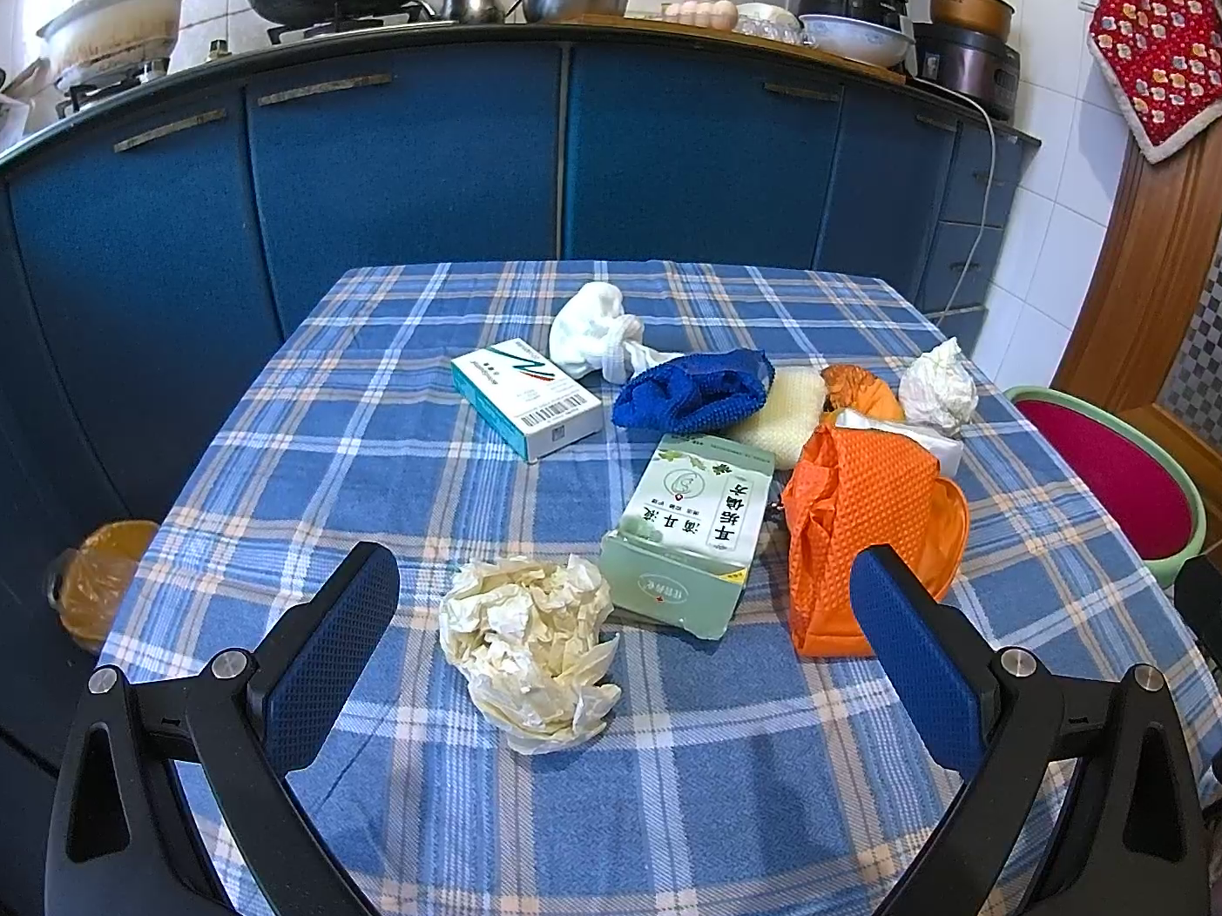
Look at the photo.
Prompt: With the gripper camera view in mind, would the pale green box at pixel (x=677, y=556) be wider than 3 centimetres?
Response: yes

Prompt: With respect to the image's vertical axis, is the white rag at pixel (x=590, y=336) displaced down or up from the pale green box at pixel (x=677, y=556)?
Response: up

Prompt: Relative to the white rag at pixel (x=590, y=336), is the pale green box at pixel (x=677, y=556) closer to or farther from the camera?
Response: closer

